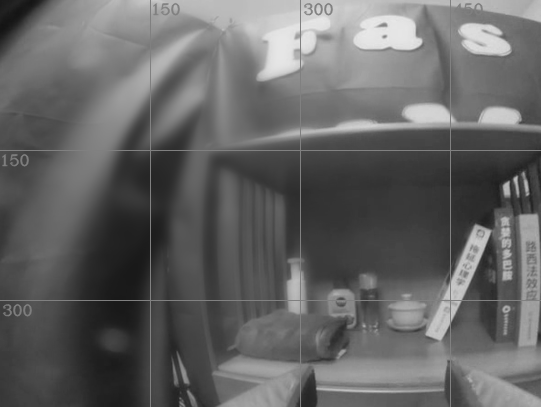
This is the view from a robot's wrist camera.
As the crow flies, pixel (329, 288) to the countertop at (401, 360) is 13.4 inches.
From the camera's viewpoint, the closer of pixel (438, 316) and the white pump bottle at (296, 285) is pixel (438, 316).
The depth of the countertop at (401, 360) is 14.1 inches.
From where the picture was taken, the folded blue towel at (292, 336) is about 16.6 inches away.
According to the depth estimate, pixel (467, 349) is 13.4 inches from the camera.
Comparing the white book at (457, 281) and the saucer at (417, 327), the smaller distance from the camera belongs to the white book.
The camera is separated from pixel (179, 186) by 36.0 inches.
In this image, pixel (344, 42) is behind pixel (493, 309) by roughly 23.7 inches.
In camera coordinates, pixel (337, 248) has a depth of 27.9 inches.
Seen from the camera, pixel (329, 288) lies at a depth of 27.3 inches.
